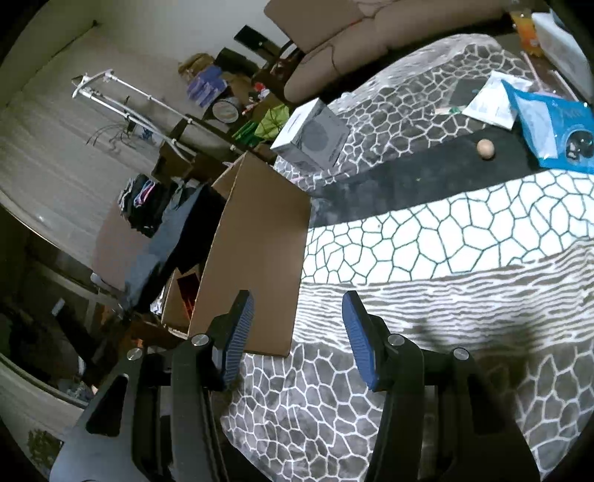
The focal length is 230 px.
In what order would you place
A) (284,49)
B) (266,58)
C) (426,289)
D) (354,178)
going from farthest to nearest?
(266,58) → (284,49) → (354,178) → (426,289)

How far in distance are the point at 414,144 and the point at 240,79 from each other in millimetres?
1791

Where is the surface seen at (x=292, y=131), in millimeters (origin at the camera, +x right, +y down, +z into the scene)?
(-5, -193, 379)

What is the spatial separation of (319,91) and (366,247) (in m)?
1.004

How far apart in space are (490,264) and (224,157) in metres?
1.682

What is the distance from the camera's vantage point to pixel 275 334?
0.297 m

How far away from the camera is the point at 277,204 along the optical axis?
360 mm

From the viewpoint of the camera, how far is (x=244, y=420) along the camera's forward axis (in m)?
0.296

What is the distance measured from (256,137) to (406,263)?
1.627 m

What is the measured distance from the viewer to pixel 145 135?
1109 millimetres

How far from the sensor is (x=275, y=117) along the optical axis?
1.315m

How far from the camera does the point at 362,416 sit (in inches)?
7.28

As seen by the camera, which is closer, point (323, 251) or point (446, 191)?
point (446, 191)

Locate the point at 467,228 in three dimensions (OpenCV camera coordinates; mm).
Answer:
(182, -11, 193)

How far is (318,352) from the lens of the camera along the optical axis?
0.270 m

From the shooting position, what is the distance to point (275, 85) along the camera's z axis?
1.067 meters

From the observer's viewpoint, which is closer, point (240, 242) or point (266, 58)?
point (240, 242)

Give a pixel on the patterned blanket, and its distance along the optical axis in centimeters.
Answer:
[427, 237], 22.7 centimeters
